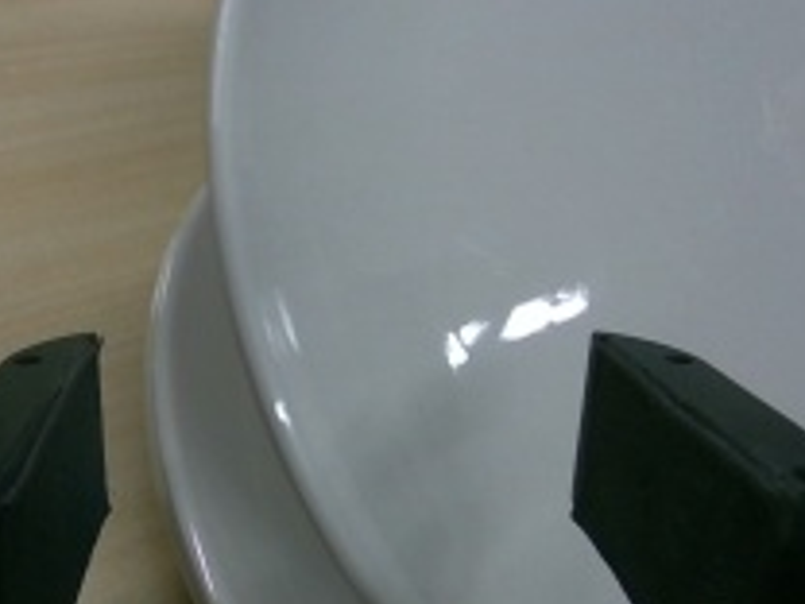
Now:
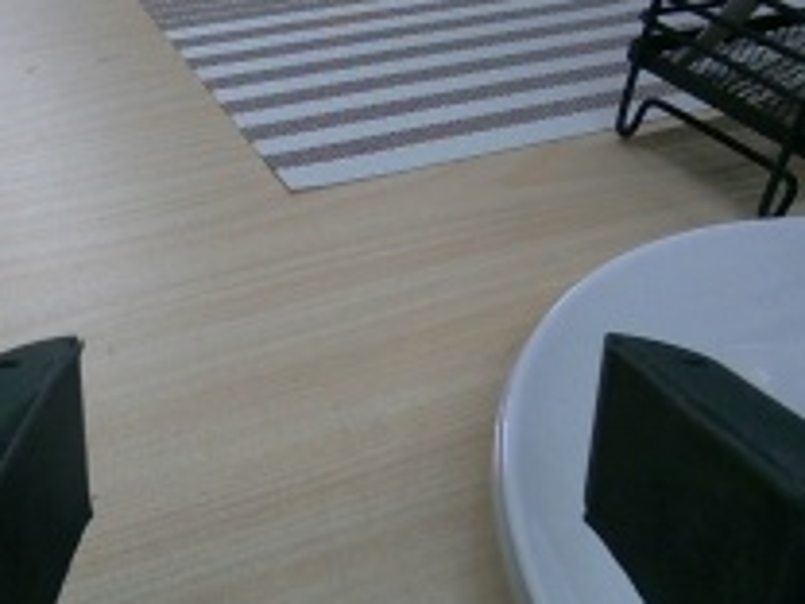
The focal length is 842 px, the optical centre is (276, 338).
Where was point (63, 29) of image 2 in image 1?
out of view
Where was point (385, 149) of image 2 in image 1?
out of view
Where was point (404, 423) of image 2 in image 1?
[64, 265]
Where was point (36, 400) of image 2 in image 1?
on the gripper
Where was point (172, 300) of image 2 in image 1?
out of view
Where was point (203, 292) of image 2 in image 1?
out of view
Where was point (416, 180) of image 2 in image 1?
out of view
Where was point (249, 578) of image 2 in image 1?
out of view
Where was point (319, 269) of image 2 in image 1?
out of view
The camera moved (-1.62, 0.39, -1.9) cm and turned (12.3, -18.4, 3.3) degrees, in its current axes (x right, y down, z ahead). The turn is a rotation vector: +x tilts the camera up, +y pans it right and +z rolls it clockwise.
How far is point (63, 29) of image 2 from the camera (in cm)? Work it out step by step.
In image 1: out of view, so can't triangulate
Estimated depth ≈ 38.1 cm
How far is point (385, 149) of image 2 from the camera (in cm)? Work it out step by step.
In image 1: out of view, so can't triangulate
Estimated depth ≈ 29.4 cm
